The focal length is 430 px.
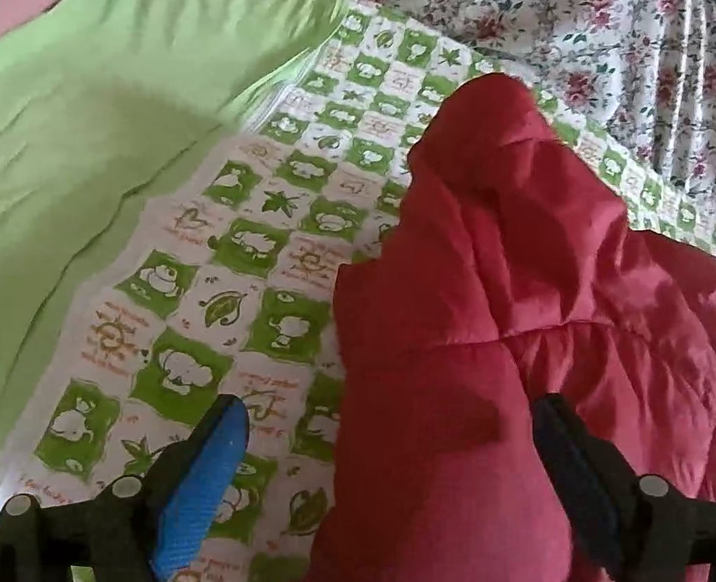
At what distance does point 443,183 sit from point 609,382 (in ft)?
0.393

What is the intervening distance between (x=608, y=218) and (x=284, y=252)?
191 millimetres

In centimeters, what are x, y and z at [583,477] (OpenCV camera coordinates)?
(4.7, 4.0, 7.4)

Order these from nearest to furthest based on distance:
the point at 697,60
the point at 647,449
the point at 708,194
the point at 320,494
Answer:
the point at 647,449 → the point at 320,494 → the point at 697,60 → the point at 708,194

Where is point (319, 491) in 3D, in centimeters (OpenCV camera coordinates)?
(-1.9, 9.4, 18.3)

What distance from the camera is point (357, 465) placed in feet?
0.401

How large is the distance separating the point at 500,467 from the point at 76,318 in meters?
0.204

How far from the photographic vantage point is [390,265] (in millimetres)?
169

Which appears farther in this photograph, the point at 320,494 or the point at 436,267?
the point at 320,494

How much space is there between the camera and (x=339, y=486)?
4.83 inches

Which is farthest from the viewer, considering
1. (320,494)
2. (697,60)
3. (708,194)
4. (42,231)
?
(708,194)

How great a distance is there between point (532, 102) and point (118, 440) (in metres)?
0.278

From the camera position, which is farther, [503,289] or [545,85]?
[545,85]

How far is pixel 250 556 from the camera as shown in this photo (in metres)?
0.156

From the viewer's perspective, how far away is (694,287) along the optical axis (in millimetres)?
224

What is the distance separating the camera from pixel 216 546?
15.3 centimetres

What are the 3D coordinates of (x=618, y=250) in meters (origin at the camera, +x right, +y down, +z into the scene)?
(0.140, -0.022, 0.198)

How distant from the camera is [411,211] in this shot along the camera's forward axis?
0.618 feet

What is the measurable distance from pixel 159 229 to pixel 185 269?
1.36 inches

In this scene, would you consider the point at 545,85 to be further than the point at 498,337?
Yes

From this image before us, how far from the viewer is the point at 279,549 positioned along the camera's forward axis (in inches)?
6.35

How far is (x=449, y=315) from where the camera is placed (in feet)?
0.482

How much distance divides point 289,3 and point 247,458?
1.556ft
